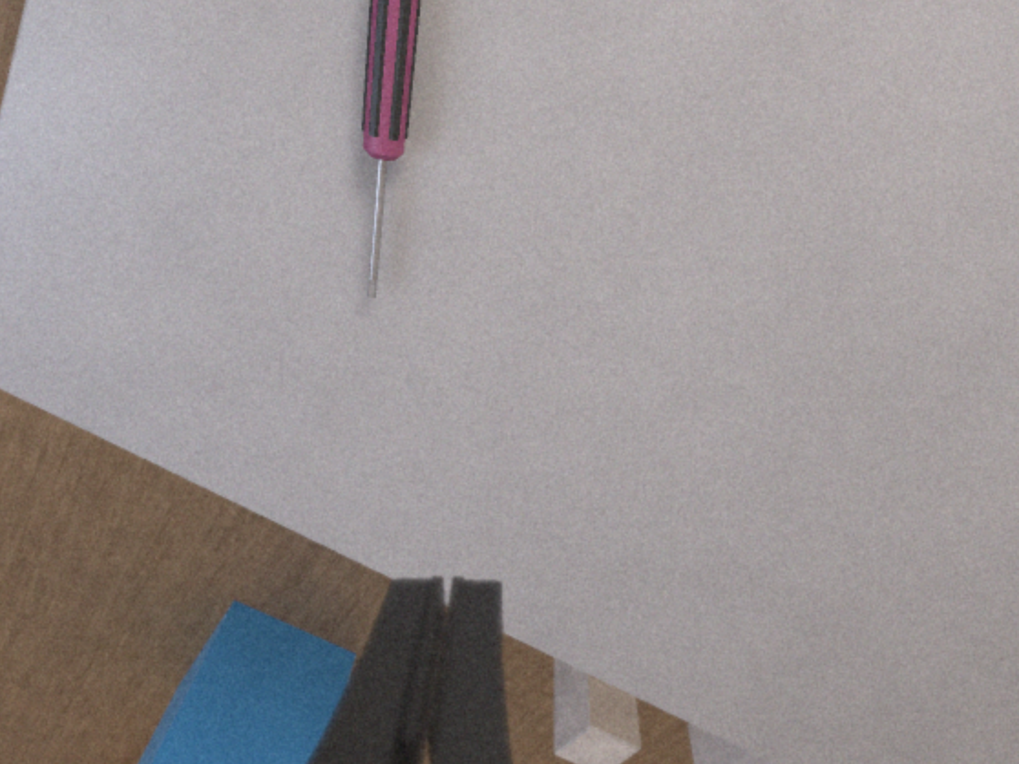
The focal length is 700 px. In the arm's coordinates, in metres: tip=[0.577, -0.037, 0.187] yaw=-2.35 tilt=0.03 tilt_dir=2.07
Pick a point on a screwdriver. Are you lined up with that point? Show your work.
Screwdriver: at (388, 94)
Going straight down, the gripper lands at: (526, 133)
Offset right in the picture: about -0.058 m
Offset up in the picture: about 0.019 m
Picture right, in the arm's axes = (cos(yaw), sin(yaw)) = (cos(-2.35), sin(-2.35)) = (-0.703, -0.711)
Picture up, in the arm's axes = (-sin(yaw), cos(yaw)) = (0.711, -0.703)
Move = offset right * picture right + offset up * picture up = -0.058 * (-0.703, -0.711) + 0.019 * (0.711, -0.703) = (0.054, 0.028) m
New position = tip + move = (0.577, -0.037) + (0.054, 0.028) = (0.631, -0.009) m
Length of the move = sqrt(0.054^2 + 0.028^2) = 0.061 m
Lined up (within 0.02 m)? 0.061 >= 0.02, so no
